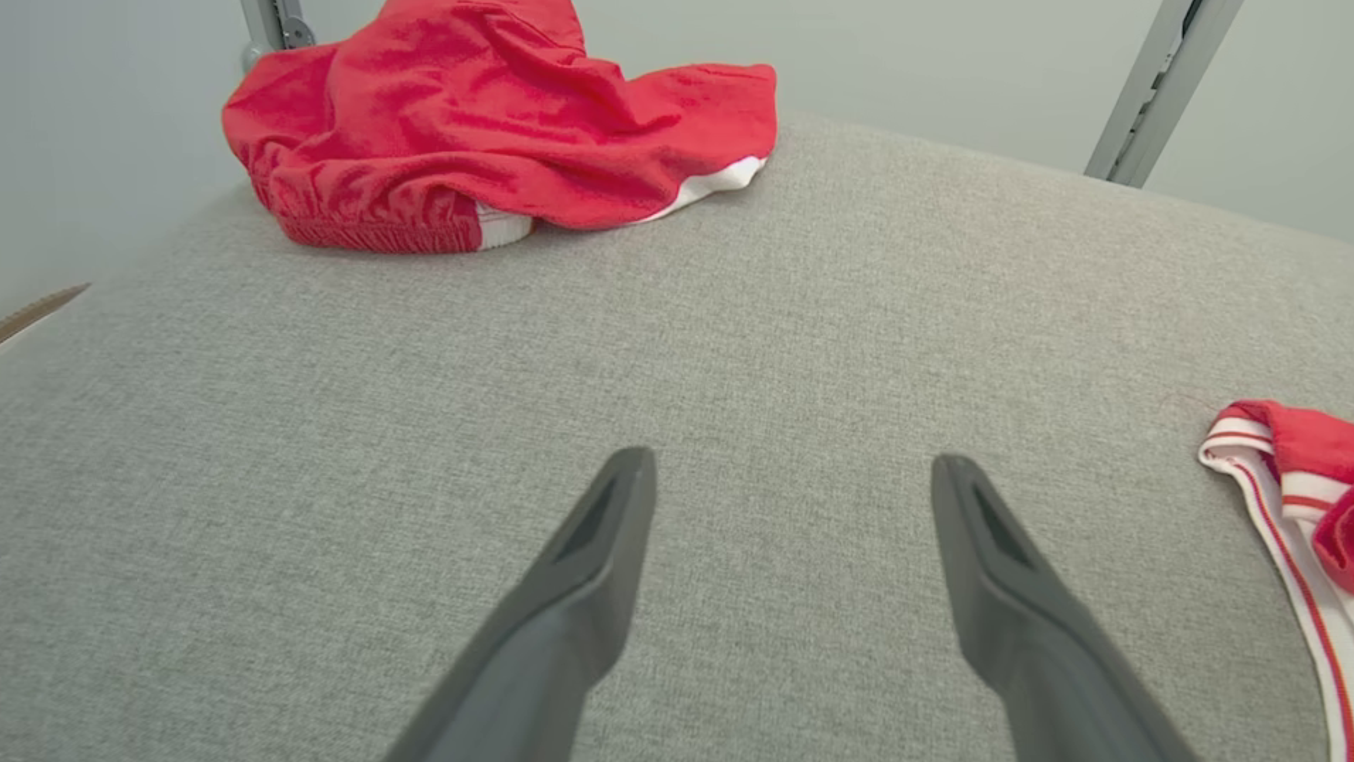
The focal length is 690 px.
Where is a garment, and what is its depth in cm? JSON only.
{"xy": [428, 132], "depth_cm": 28.1}
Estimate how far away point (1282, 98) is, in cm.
74.6
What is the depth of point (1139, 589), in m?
0.220
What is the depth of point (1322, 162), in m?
0.781
